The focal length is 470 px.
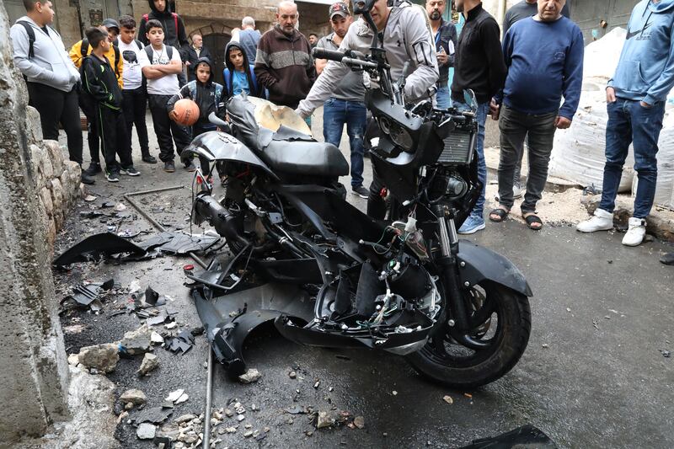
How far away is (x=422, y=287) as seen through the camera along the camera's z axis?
232 cm

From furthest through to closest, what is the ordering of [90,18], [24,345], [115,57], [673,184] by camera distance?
[90,18] > [115,57] > [673,184] > [24,345]

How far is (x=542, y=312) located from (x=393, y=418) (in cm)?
158

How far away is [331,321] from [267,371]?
2.17ft

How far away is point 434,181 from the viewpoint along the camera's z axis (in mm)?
2375

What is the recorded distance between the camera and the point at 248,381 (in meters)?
2.59

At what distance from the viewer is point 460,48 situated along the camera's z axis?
461 cm

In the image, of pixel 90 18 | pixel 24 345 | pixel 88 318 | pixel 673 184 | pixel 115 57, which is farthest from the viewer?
pixel 90 18

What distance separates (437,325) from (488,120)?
7359 millimetres

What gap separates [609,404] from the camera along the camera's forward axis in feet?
8.16

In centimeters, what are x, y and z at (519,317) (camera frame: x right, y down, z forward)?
(87, 44, 227)

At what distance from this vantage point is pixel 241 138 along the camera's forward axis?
326 cm

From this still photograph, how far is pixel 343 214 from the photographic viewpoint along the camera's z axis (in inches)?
117

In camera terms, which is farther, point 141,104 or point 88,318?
point 141,104

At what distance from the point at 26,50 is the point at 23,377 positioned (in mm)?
4563

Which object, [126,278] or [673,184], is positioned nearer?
[126,278]

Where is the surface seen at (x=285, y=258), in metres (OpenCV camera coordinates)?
(-0.36, 0.23, 3.27)

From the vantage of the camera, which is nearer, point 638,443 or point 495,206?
point 638,443

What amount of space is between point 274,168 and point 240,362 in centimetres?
120

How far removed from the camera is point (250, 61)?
7.48 metres

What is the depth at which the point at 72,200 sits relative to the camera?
5277mm

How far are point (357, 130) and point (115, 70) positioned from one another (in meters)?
3.46

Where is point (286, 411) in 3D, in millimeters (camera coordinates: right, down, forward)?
(-258, 948, 2406)
